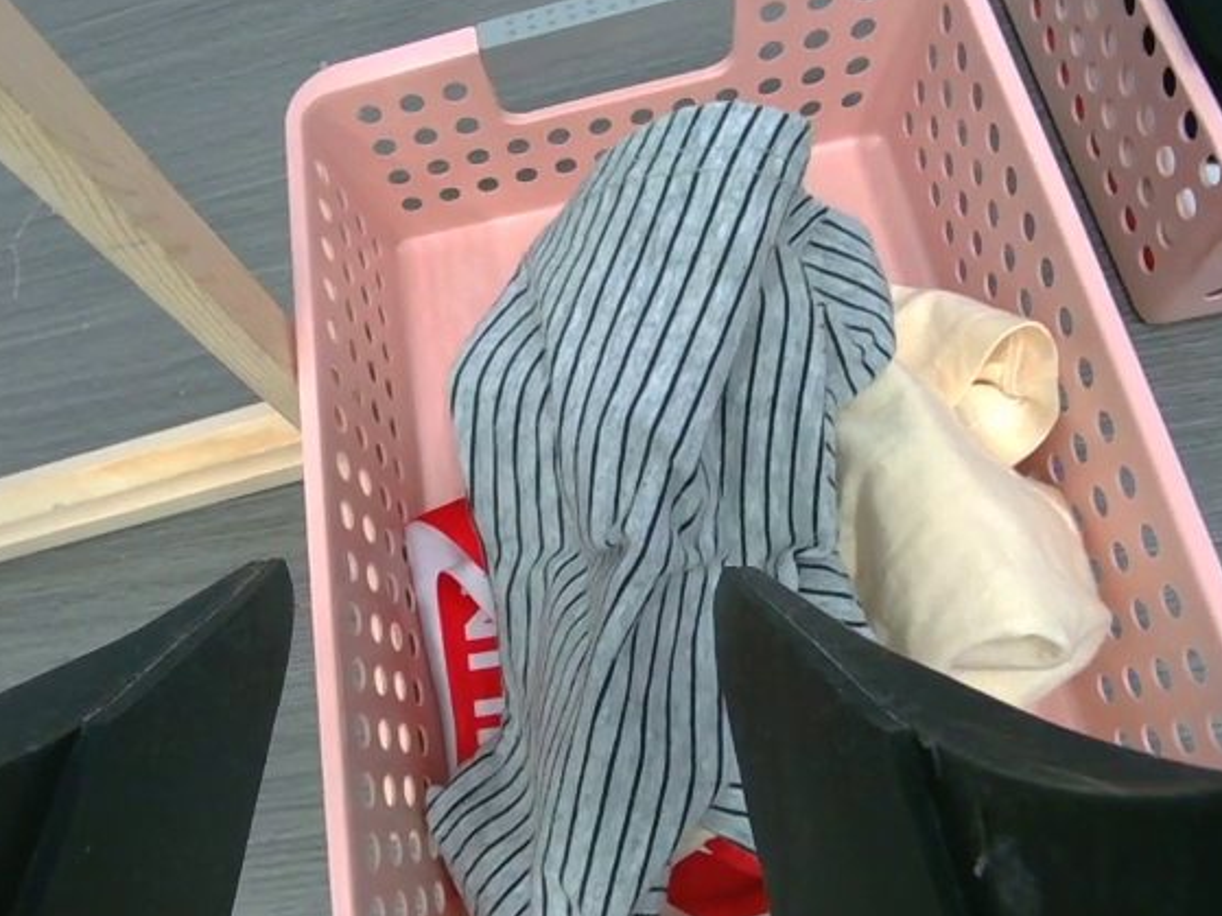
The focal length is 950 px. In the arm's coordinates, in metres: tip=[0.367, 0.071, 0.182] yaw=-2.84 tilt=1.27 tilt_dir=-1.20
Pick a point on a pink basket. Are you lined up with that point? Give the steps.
Pink basket: pixel (433, 175)
Going straight down, the gripper lands at: (569, 671)
Gap right in the image ≈ -0.053 m
Gap up in the image ≈ 0.188 m
Image right, in the arm's axes = (cos(yaw), sin(yaw)) = (cos(-2.84), sin(-2.84)) = (-0.955, -0.297)
Image up, in the arm's axes = (-sin(yaw), cos(yaw)) = (0.297, -0.955)
Move = gap right × image right + gap up × image up = -0.053 × (-0.955, -0.297) + 0.188 × (0.297, -0.955) = (0.106, -0.164) m
Goal = tip + move = (0.367, 0.071) + (0.106, -0.164) = (0.473, -0.093) m
Distance to move = √(0.106² + (-0.164)²) = 0.195 m
Lined up (within 0.02 m)? 0.195 ≥ 0.02, so no
